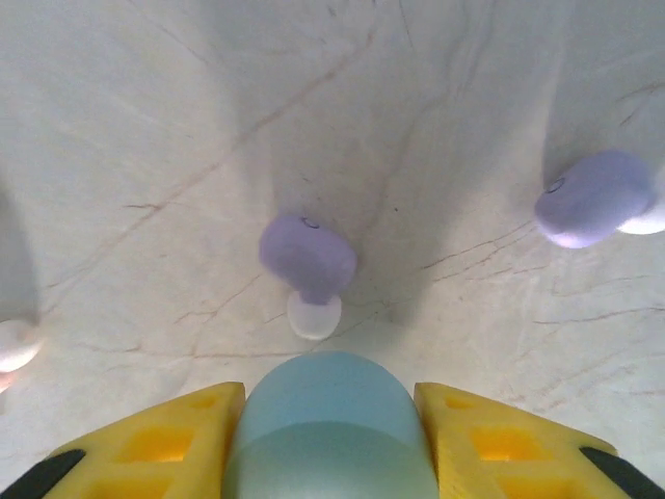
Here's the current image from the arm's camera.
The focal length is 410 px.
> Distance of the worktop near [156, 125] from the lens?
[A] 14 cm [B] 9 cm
B
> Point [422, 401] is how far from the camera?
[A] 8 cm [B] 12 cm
A
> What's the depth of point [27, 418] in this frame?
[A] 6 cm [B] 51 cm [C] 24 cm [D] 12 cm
D
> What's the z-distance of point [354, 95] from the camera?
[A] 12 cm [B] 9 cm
B
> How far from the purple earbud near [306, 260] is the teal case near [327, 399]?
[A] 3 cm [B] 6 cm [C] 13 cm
A
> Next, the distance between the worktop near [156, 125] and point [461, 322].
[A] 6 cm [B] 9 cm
B
